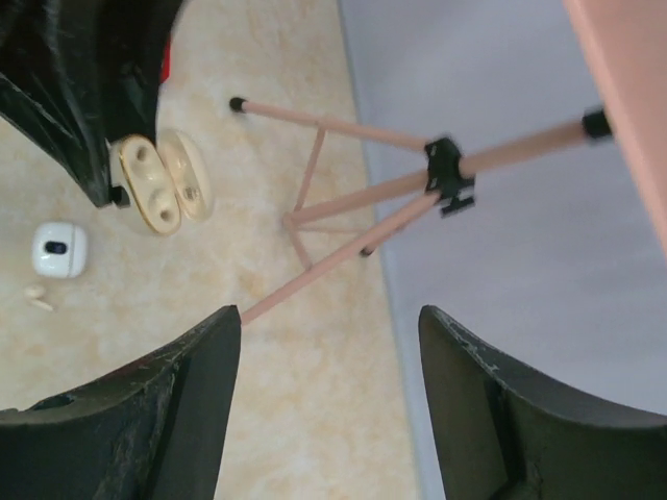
Operator: is the spot at pixel (266,205) behind the spot at pixel (404,468) depth-wise
Robot: No.
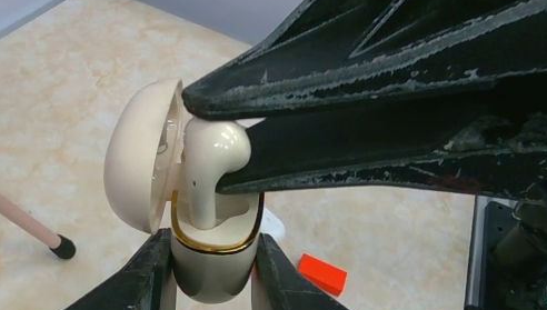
Operator: is the spot at pixel (215,296) behind the spot at pixel (369,243) depth-wise
Robot: No.
